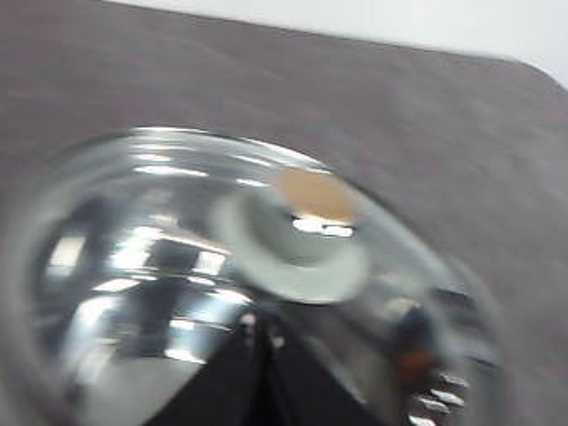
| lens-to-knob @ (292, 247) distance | 31 cm |
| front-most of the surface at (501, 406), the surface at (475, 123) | the surface at (501, 406) |
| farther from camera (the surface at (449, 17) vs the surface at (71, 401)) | the surface at (449, 17) |
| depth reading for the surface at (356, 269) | 32 cm |
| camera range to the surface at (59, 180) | 36 cm |
